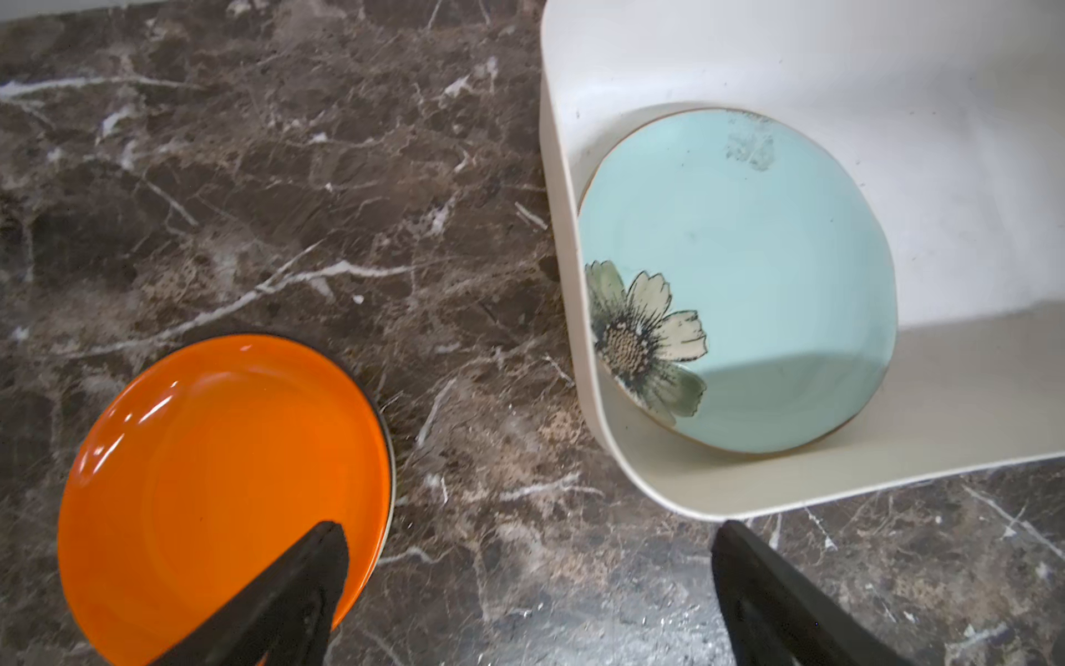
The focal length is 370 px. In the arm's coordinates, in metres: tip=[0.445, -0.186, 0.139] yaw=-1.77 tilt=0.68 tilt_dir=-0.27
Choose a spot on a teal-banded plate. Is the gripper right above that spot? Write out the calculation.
Teal-banded plate: at (741, 271)
Going straight down, the gripper lands at: (512, 476)
Gap right in the picture ≈ 0.141 m
Gap up in the picture ≈ 0.113 m
Picture right, in the arm's axes = (cos(yaw), sin(yaw)) = (cos(-1.77), sin(-1.77)) = (-0.198, -0.980)
Picture up, in the arm's axes = (-sin(yaw), cos(yaw)) = (0.980, -0.198)
Move = gap right · picture right + gap up · picture up = 0.141 · (-0.198, -0.980) + 0.113 · (0.980, -0.198) = (0.083, -0.161) m
New position = tip + move = (0.445, -0.186) + (0.083, -0.161) = (0.528, -0.347) m
Length of the move = √(0.083² + (-0.161)²) = 0.181 m
Lined up (within 0.02 m)? 0.181 ≥ 0.02, so no
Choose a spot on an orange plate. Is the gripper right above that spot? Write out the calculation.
Orange plate: at (238, 447)
Going straight down, the gripper lands at: (512, 476)
Gap right in the picture ≈ -0.145 m
Gap up in the picture ≈ 0.018 m
Picture right, in the arm's axes = (cos(yaw), sin(yaw)) = (cos(-1.77), sin(-1.77)) = (-0.198, -0.980)
Picture up, in the arm's axes = (-sin(yaw), cos(yaw)) = (0.980, -0.198)
Move = gap right · picture right + gap up · picture up = -0.145 · (-0.198, -0.980) + 0.018 · (0.980, -0.198) = (0.046, 0.139) m
New position = tip + move = (0.445, -0.186) + (0.046, 0.139) = (0.491, -0.047) m
Length of the move = √(0.046² + 0.139²) = 0.146 m
Lined up (within 0.02 m)? 0.146 ≥ 0.02, so no
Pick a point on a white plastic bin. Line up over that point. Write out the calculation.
White plastic bin: at (926, 89)
Going straight down, the gripper lands at: (512, 476)
Gap right in the picture ≈ 0.305 m
Gap up in the picture ≈ 0.250 m
Picture right, in the arm's axes = (cos(yaw), sin(yaw)) = (cos(-1.77), sin(-1.77)) = (-0.198, -0.980)
Picture up, in the arm's axes = (-sin(yaw), cos(yaw)) = (0.980, -0.198)
Move = gap right · picture right + gap up · picture up = 0.305 · (-0.198, -0.980) + 0.250 · (0.980, -0.198) = (0.185, -0.348) m
New position = tip + move = (0.445, -0.186) + (0.185, -0.348) = (0.630, -0.534) m
Length of the move = √(0.185² + (-0.348)²) = 0.394 m
Lined up to begin with (within 0.02 m)? 0.394 ≥ 0.02, so no
